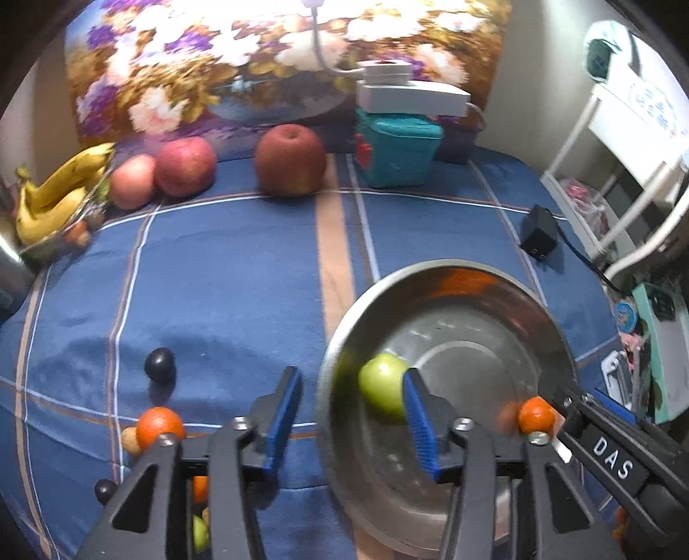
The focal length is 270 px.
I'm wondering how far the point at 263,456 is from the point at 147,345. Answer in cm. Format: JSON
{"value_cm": 17.2}
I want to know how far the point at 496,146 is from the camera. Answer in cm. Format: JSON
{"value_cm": 37.5}
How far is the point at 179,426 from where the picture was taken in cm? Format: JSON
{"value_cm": 13.5}
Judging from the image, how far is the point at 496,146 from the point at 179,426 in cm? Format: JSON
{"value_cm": 59.2}
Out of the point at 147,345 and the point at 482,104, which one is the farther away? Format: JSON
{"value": "point at 482,104"}
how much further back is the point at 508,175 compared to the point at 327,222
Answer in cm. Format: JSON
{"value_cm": 10.6}
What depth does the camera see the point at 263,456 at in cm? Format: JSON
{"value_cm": 6.7}
